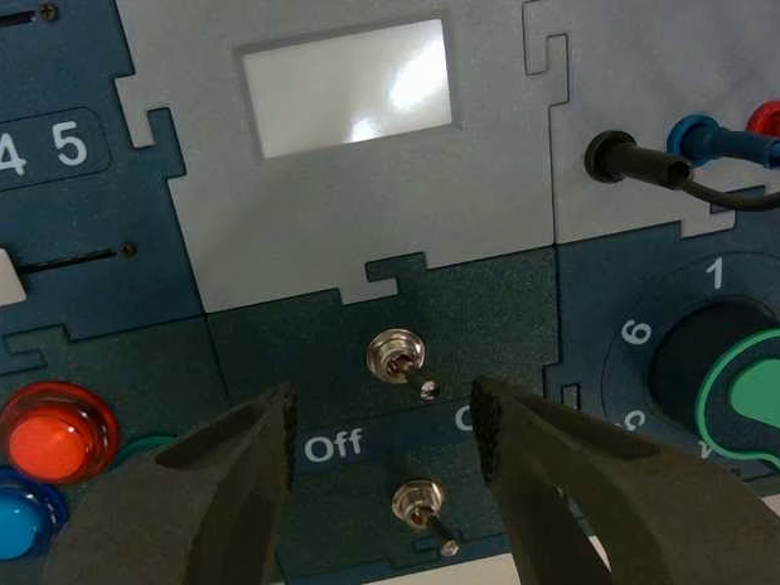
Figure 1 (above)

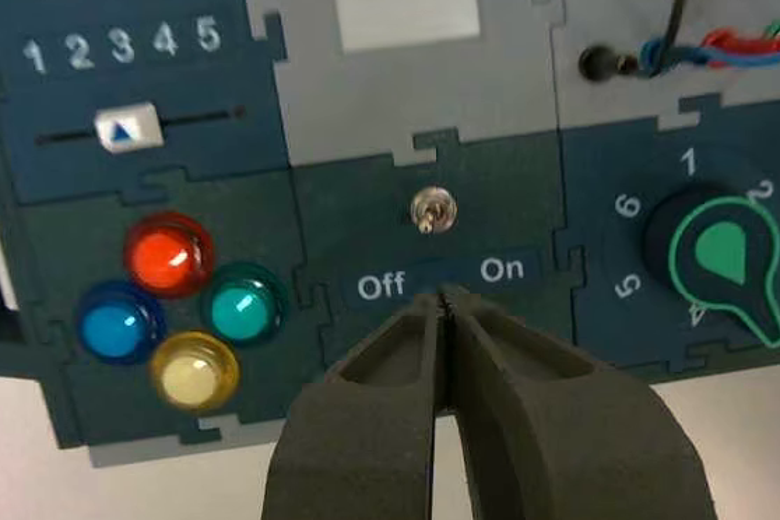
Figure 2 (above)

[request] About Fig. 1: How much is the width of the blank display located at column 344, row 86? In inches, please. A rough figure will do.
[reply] 1
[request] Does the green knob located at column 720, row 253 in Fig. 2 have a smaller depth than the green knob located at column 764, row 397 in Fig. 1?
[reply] No
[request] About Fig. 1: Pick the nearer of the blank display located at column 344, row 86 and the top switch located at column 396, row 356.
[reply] blank display
